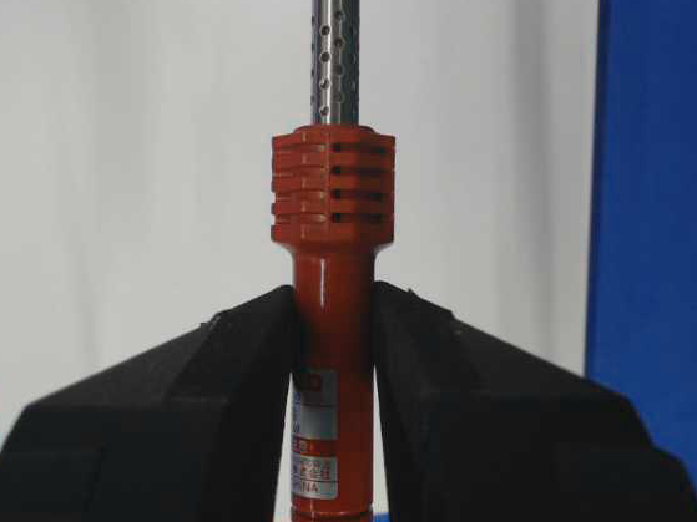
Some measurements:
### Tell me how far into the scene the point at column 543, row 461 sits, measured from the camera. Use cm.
about 7.6 cm

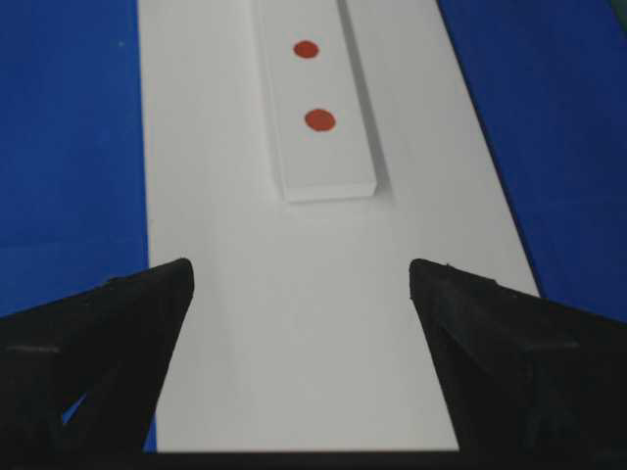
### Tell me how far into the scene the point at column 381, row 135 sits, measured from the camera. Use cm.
about 42.1 cm

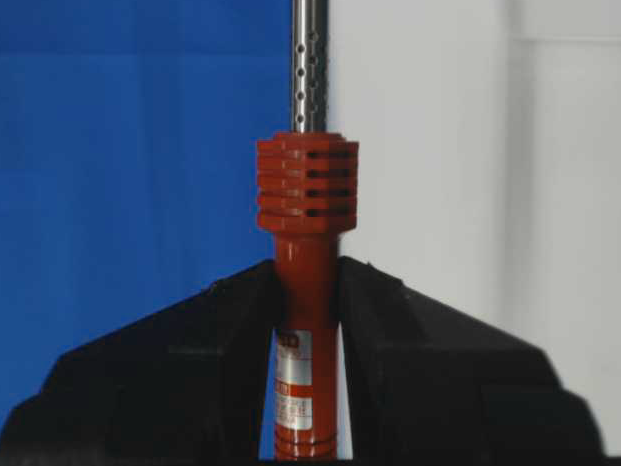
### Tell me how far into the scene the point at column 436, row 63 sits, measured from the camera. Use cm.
about 29.7 cm

